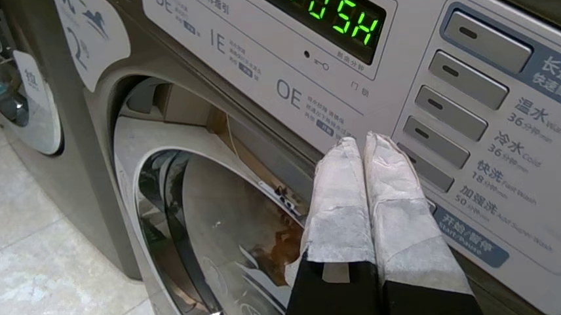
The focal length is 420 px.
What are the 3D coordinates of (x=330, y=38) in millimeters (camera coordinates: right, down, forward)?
(21, -50, 178)

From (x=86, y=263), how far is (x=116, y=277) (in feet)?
0.294

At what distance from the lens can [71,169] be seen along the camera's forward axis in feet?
2.832

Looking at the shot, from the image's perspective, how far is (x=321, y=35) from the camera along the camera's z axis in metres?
0.181

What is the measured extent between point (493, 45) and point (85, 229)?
1.128m

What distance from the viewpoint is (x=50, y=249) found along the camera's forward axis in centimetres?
113.5

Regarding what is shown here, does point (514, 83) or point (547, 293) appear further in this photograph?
point (547, 293)

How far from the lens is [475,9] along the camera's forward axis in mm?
128

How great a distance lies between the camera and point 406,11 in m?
0.146

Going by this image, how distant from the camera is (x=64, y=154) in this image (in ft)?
2.737

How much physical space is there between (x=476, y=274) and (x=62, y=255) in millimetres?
1154

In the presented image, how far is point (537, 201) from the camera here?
5.65 inches

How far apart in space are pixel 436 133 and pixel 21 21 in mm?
614

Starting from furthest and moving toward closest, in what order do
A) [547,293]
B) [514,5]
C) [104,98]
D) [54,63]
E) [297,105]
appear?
[54,63]
[104,98]
[297,105]
[547,293]
[514,5]

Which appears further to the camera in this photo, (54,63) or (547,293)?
(54,63)

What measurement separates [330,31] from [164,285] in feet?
1.823

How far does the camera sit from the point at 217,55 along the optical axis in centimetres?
24.7

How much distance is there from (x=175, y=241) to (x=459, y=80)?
1.740 ft

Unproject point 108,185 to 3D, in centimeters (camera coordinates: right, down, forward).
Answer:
(-31.1, 5.2, 80.3)

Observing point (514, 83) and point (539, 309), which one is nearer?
point (514, 83)

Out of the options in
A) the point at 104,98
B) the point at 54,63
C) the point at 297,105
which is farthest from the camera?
the point at 54,63

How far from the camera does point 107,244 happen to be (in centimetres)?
101.2

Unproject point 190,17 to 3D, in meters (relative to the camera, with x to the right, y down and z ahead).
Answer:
(-0.050, -0.079, 0.247)
